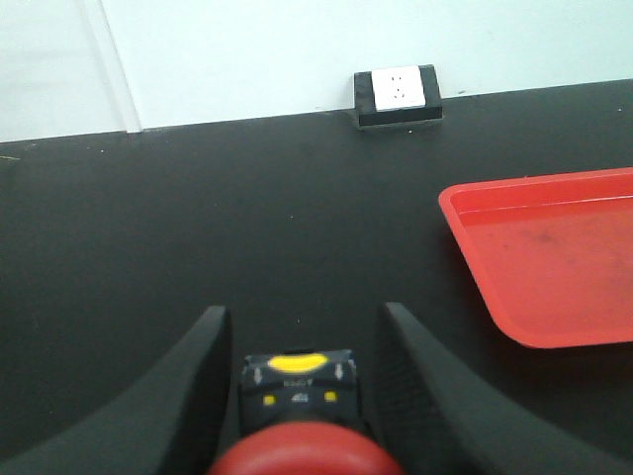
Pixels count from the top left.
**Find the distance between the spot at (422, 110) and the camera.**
34 in

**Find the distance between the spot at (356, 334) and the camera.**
19 in

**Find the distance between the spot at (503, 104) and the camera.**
35 in

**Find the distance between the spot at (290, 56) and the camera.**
35 in

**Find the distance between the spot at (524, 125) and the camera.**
32 in

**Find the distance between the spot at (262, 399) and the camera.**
4 in

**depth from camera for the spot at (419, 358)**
4 in

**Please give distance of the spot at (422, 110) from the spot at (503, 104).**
6 in

